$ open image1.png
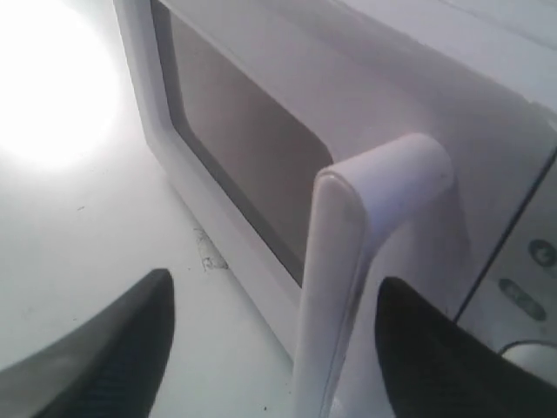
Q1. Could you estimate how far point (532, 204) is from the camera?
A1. Its depth is about 0.093 m.

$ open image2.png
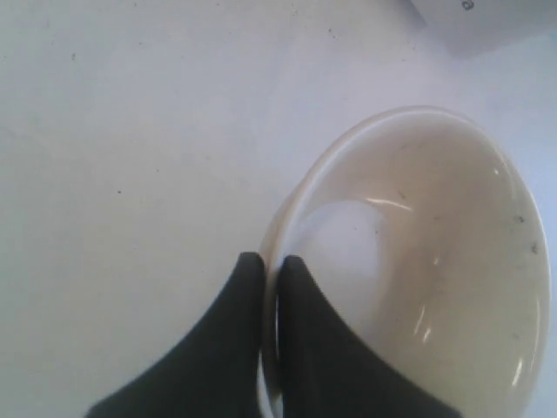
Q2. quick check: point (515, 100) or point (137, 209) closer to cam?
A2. It's point (137, 209).

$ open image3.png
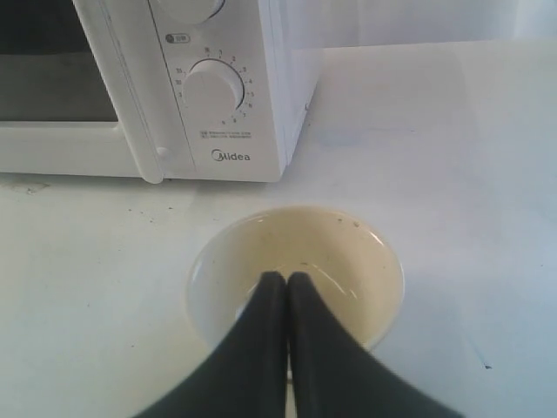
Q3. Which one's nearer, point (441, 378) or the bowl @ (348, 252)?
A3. It looks like point (441, 378) is nearer.

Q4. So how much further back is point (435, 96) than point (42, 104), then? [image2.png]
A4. Point (435, 96) is 0.069 m farther back.

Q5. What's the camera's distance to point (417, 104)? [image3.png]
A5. Roughly 0.514 m from the viewpoint.

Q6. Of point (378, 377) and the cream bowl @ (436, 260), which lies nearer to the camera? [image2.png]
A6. Point (378, 377).

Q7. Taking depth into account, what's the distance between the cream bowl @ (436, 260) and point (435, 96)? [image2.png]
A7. Approximately 0.108 m.

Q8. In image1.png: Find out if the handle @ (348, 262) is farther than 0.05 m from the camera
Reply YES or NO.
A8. YES

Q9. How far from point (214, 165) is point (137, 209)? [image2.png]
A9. I get 0.040 m.

